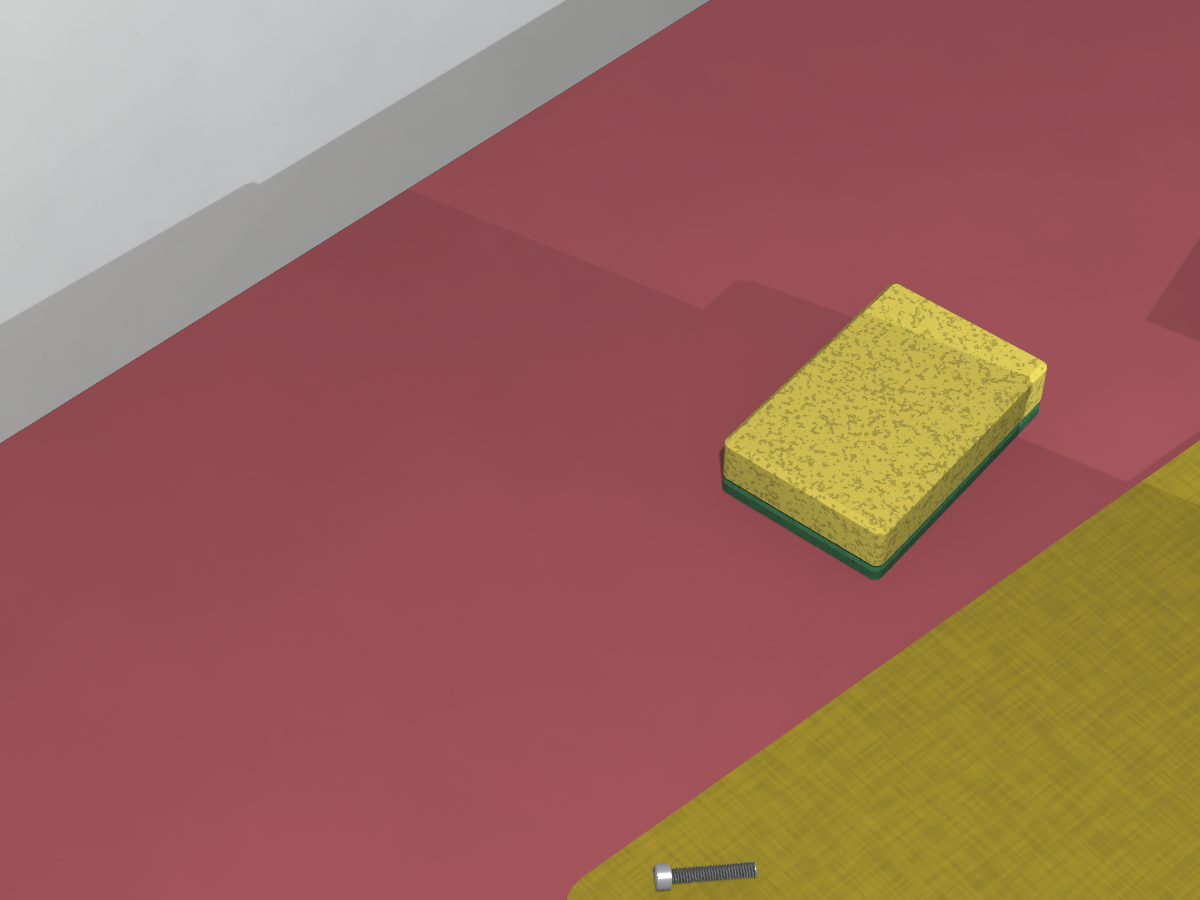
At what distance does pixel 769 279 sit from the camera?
2.986 feet

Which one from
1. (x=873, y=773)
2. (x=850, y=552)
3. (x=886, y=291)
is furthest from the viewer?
(x=886, y=291)

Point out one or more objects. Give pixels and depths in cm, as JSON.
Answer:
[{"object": "sponge", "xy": [883, 429], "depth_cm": 82.4}]

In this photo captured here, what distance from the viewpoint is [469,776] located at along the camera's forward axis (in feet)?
2.495

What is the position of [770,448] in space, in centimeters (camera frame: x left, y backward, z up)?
(-5.7, -81.8, 0.1)

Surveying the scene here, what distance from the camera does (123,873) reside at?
2.418ft

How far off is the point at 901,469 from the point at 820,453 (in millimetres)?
27

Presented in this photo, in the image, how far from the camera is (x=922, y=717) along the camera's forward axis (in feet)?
2.536

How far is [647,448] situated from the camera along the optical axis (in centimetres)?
85.3

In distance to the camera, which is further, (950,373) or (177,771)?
(950,373)

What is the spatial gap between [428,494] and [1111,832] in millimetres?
254

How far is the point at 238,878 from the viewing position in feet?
2.414

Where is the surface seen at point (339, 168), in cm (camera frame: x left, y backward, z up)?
(10.8, -101.7, 11.7)

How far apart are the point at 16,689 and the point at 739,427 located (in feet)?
0.824

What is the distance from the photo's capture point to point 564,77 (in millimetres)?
1097

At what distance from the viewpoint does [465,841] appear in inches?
29.31

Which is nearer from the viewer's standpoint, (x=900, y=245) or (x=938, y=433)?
(x=938, y=433)

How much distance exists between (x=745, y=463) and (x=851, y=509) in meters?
0.042
